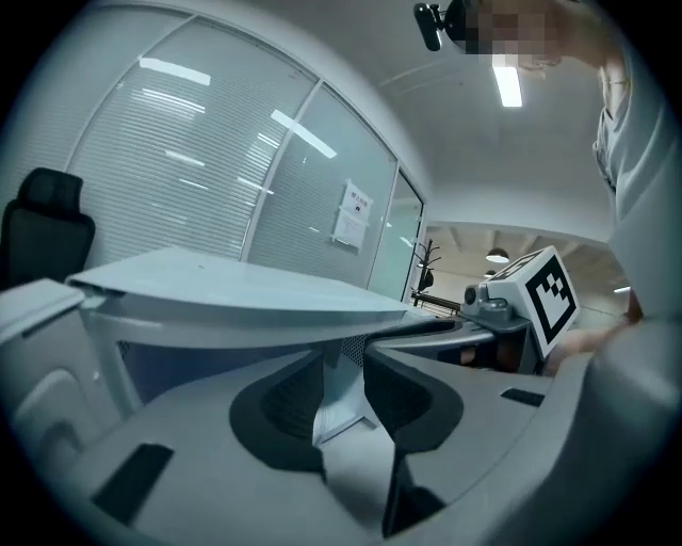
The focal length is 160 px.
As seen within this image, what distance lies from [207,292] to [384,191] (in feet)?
5.266

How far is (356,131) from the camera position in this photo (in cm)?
106.2

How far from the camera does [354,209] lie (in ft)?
3.916

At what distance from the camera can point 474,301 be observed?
13.9 centimetres

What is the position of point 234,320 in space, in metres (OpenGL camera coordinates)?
(-0.069, -0.032, -0.089)

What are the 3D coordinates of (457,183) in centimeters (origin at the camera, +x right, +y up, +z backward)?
(172.3, 129.4, -192.6)

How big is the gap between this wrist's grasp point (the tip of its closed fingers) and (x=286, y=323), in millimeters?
53

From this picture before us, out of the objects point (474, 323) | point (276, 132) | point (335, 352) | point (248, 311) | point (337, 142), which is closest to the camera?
point (248, 311)

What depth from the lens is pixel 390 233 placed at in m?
1.642

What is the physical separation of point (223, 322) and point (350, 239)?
3.857 ft

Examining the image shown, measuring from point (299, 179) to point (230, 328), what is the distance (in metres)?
0.986

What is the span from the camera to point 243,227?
28.34 inches

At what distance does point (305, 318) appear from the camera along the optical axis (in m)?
0.126

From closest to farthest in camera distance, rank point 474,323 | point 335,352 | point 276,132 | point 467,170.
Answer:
point 474,323 < point 335,352 < point 276,132 < point 467,170

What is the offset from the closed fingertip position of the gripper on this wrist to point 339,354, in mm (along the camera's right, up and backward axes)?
(-13, -100, -163)

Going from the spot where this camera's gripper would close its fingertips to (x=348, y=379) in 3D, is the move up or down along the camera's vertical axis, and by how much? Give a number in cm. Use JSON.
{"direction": "down", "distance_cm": 13.8}

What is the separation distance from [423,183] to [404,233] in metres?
0.838

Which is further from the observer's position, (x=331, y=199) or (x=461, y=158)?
(x=461, y=158)

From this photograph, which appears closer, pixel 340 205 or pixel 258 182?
pixel 258 182

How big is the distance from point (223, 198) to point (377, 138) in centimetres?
140.7

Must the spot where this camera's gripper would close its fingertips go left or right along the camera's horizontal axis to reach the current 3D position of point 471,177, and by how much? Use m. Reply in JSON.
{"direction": "right", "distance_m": 1.898}

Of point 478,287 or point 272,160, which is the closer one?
point 478,287

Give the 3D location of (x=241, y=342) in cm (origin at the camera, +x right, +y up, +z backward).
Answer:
(-6.9, -5.0, -9.4)

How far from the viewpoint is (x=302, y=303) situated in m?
0.140

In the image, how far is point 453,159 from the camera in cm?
198.8

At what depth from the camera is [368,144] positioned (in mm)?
1168
